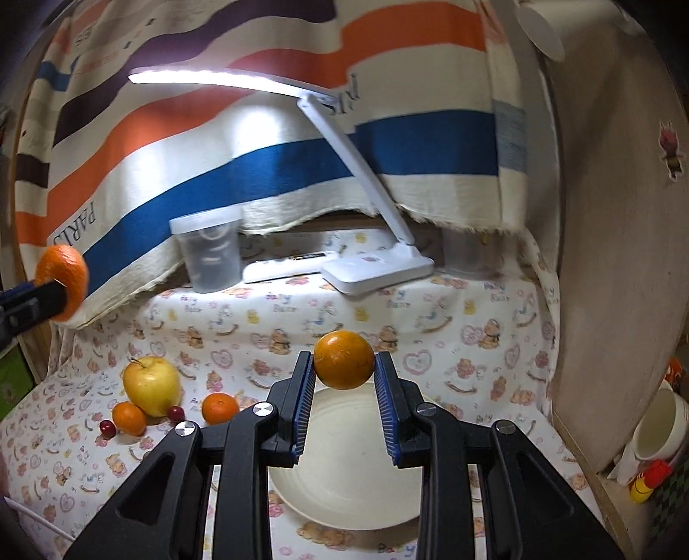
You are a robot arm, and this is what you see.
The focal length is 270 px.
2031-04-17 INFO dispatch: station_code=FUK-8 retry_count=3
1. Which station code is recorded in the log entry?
FUK-8
2. Note to self: check how much farther the point at (408, 72) is from the camera than the point at (524, 128). In inches, please. Answer in a sentence.
My estimate is 1.0in.
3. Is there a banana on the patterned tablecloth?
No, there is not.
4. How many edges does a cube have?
Twelve edges
5. Tell me the distance from the viewpoint to the cream plate near (344, 495). In inches, please. Answer in a sentence.
Its depth is about 7.5in.
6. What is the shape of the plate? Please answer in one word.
Round
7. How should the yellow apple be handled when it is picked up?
It should be grasped gently around its sides to avoid bruising it.
